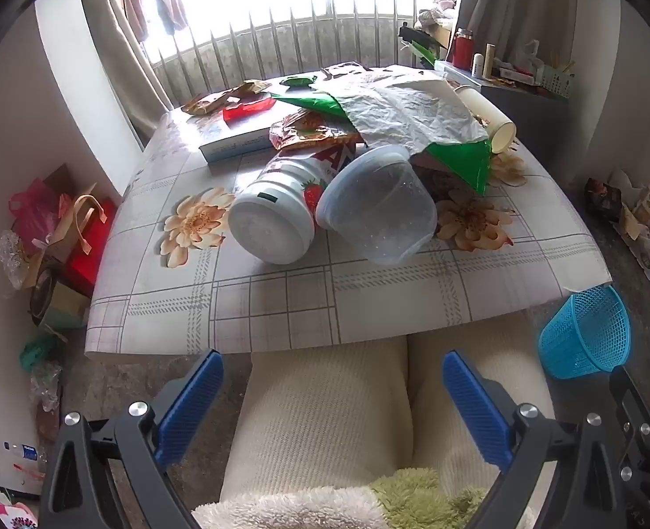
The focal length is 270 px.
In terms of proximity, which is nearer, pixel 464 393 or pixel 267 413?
pixel 464 393

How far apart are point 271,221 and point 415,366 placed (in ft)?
0.570

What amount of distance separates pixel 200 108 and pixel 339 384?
57.9 centimetres

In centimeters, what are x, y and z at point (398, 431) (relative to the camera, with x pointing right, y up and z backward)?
(5.8, -13.1, -17.9)

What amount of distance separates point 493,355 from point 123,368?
3.130 ft

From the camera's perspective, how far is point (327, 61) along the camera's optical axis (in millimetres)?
1646

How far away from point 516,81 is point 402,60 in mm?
1259

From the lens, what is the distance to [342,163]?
0.222 m

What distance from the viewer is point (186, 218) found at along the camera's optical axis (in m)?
0.269

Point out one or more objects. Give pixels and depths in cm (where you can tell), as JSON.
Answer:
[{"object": "blue mesh bin", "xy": [587, 330]}, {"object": "clear plastic tub", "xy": [380, 202]}, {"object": "tipped paper cup", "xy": [490, 114], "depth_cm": 24.7}, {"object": "green bag", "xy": [461, 162], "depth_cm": 20.4}, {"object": "white strawberry-print jar", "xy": [276, 211], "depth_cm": 16.7}, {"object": "low table", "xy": [285, 308], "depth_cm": 19.6}]

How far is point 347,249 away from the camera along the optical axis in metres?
0.217

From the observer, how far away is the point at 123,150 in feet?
2.739

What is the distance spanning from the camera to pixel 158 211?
0.287 m

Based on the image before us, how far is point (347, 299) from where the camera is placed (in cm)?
19.4

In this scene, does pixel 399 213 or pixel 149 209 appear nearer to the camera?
pixel 399 213

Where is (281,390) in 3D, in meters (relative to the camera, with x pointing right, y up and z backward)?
(-0.032, -0.091, -0.181)

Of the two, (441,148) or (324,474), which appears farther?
(441,148)

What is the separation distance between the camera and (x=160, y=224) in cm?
27.1
